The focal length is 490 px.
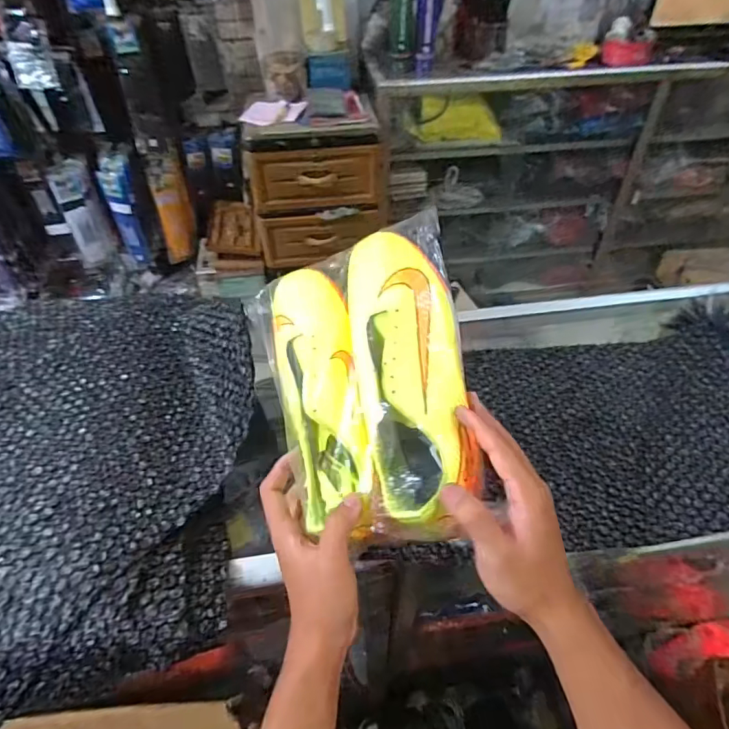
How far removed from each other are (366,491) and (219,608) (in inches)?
7.69

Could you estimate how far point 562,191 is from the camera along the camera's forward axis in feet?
6.938

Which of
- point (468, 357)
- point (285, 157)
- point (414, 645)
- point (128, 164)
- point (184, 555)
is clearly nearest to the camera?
point (184, 555)

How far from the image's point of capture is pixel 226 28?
166.6 centimetres

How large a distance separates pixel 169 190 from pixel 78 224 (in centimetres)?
36.6

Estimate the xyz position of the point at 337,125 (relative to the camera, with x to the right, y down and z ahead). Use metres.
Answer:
(-0.084, -0.751, 1.578)

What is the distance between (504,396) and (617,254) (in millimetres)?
1852

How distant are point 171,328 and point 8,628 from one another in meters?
0.388

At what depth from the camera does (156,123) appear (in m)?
1.695

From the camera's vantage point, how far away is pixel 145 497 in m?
0.494

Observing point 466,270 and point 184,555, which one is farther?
point 466,270

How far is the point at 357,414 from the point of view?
40.6 cm

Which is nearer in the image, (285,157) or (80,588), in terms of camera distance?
(80,588)

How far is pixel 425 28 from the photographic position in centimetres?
156.1

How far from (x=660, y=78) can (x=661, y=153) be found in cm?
32.2

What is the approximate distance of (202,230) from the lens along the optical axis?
1957 mm

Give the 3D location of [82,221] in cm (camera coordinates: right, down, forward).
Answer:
(-104.5, -52.4, 183.7)

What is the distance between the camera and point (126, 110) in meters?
1.664

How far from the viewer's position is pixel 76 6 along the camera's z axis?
4.783 ft

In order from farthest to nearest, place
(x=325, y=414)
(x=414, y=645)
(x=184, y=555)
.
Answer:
(x=414, y=645) → (x=184, y=555) → (x=325, y=414)

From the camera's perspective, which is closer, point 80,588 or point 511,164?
point 80,588

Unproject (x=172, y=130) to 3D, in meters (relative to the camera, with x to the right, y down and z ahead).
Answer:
(-0.668, -0.810, 1.740)

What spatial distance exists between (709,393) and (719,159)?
1868 millimetres
